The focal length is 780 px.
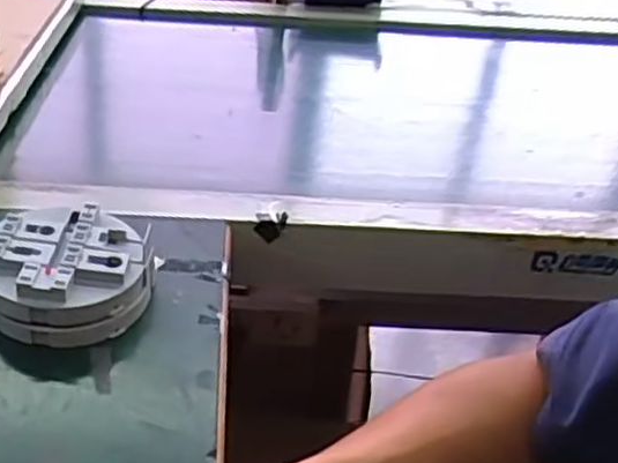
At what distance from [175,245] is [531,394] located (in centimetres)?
30.4

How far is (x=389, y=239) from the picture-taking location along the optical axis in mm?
593

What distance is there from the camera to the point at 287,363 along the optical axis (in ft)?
2.864

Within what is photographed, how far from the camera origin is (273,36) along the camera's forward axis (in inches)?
37.54

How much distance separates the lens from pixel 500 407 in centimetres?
37.7

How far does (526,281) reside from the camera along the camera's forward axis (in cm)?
62.1

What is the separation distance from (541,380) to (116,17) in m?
0.705

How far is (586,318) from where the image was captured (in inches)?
16.11

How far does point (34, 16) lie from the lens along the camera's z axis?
875mm

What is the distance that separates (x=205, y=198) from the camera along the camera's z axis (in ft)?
1.960

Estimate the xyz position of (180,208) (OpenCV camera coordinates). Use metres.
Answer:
(-0.098, -0.016, 0.590)

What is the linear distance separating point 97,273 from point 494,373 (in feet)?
0.761

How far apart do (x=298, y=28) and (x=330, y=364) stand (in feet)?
1.283

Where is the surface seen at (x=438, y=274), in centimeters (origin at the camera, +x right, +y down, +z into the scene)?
(9.8, 3.6, 61.5)

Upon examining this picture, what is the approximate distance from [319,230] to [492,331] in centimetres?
40.8

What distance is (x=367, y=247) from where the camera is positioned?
0.595 metres

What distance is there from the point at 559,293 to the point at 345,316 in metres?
0.302

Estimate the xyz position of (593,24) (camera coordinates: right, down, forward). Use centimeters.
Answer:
(34.1, -24.2, 104.2)
